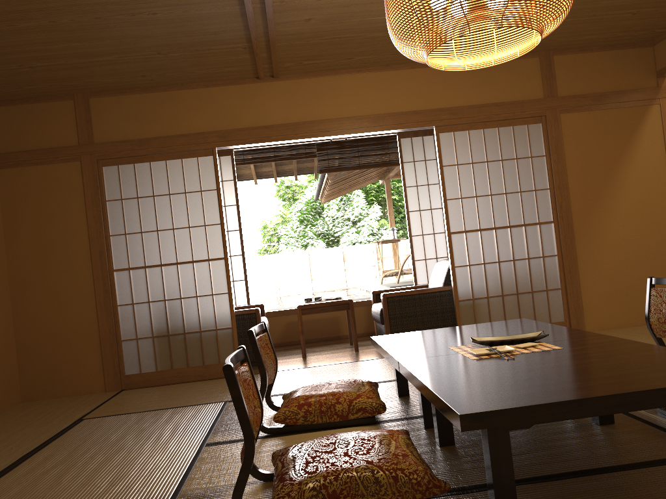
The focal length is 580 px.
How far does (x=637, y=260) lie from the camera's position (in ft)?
16.7

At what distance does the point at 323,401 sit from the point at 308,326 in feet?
11.9

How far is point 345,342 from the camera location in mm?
6207

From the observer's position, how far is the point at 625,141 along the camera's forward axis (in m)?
5.11

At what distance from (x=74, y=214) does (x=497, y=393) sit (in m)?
4.07

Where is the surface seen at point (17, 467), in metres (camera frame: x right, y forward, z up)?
(-1.58, 2.88, -1.03)

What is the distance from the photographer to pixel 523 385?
1.90 m

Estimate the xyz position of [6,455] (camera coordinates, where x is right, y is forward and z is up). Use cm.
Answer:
(-177, 313, -106)

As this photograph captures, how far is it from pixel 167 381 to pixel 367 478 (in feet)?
11.0

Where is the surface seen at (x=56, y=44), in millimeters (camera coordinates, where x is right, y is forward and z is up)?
(-1842, 3839, 1443)

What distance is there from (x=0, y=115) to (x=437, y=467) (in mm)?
4520

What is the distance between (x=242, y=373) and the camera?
2175mm

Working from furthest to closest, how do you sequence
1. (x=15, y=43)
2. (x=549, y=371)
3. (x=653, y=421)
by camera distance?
(x=15, y=43), (x=653, y=421), (x=549, y=371)

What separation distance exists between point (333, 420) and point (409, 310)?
252cm

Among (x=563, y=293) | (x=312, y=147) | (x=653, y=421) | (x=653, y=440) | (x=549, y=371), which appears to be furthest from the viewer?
(x=312, y=147)

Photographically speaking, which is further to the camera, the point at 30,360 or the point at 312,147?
the point at 312,147

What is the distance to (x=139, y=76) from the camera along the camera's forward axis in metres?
4.58

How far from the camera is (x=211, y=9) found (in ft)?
11.8

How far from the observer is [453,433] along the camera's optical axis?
247 cm

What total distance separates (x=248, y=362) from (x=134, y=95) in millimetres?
3402

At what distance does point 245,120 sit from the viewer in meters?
4.90

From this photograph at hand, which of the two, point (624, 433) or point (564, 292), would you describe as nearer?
point (624, 433)

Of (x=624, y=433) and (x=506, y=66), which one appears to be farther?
(x=506, y=66)
